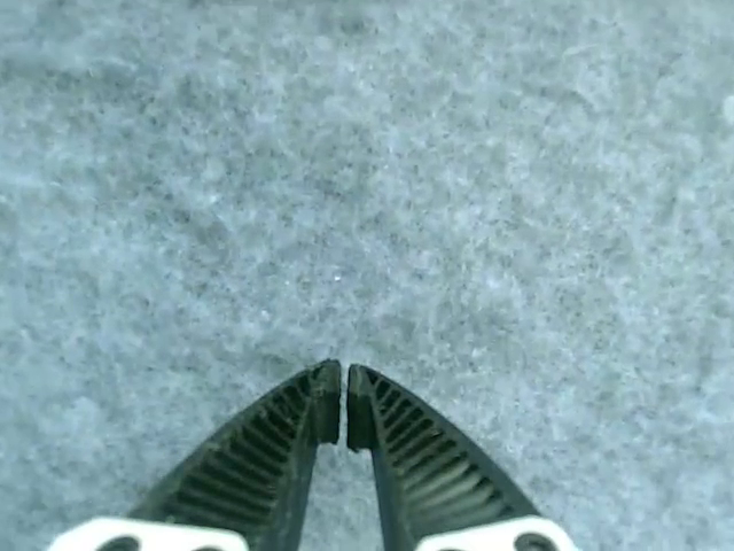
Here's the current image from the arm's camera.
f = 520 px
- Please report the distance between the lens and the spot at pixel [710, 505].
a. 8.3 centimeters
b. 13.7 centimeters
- b. 13.7 centimeters
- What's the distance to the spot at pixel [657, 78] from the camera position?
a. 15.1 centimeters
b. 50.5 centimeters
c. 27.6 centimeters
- a. 15.1 centimeters
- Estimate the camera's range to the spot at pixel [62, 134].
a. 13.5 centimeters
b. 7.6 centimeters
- a. 13.5 centimeters
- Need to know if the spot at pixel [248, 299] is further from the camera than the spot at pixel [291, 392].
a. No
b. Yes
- b. Yes
